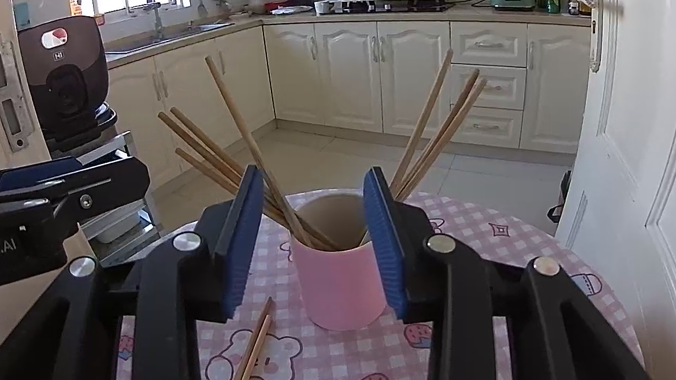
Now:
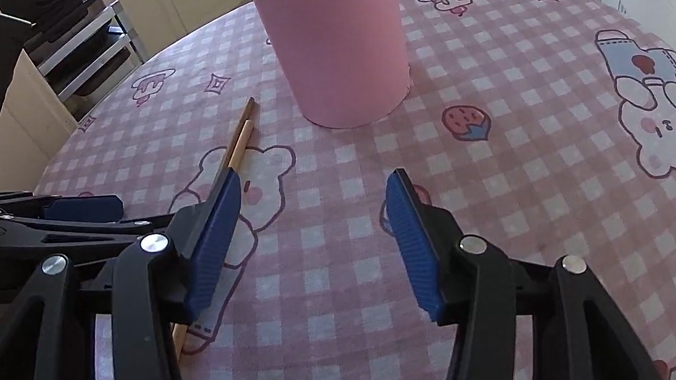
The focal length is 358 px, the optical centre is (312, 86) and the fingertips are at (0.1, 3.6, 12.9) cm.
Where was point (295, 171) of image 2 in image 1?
[302, 356]
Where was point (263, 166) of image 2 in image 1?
[279, 349]
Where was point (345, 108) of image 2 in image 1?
[340, 320]
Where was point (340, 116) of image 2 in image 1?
[334, 322]
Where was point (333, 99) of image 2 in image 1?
[331, 308]
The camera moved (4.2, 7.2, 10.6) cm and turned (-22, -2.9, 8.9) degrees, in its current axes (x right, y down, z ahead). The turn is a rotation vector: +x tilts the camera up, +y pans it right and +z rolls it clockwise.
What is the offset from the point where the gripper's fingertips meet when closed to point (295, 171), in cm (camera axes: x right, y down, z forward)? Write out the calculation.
Same point in image 1: (302, 356)
Lens distortion: too large to triangulate
Depth by eye ≈ 20.1 cm
Right of the camera = (x - centre x) * depth / focal length = (295 - 312) * 20.1 / 358 = -1.0 cm
Down from the camera = (y - centre y) * depth / focal length = (171 - 86) * 20.1 / 358 = 4.8 cm
From the fingertips = (right, down, depth) - fingertips = (-1.0, 4.8, 20.1) - (0.1, 3.6, 12.9) = (-1.1, 1.2, 7.2) cm
Between the fingers? no
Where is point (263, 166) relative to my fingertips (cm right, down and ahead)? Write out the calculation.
Same point in image 1: (279, 349)
Lens distortion: significant, but it mostly cancels in the depth
With the camera's turn undone = (279, 349) rotated by (22, 2.9, -8.9) degrees = (326, 178)
Shift in x = 326 - 263 = 63 px
Pixels from centre = 326 - 312 = 14 px
Depth = (focal length * move right - pixels from centre * move ahead) / shift = (358 * 4.2 - 14 * 10.6) / 63 = (1503.6 - 148.4) / 63 = 1355.2 / 63 = 21.5 cm
Right of the camera = (x - centre x) * depth / focal length = (263 - 312) * 21.5 / 358 = -2.9 cm
Down from the camera = (y - centre y) * depth / focal length = (166 - 86) * 21.5 / 358 = 4.8 cm
From the fingertips = (right, down, depth) - fingertips = (-2.9, 4.8, 21.5) - (0.1, 3.6, 12.9) = (-3.0, 1.2, 8.6) cm
Between the fingers? no
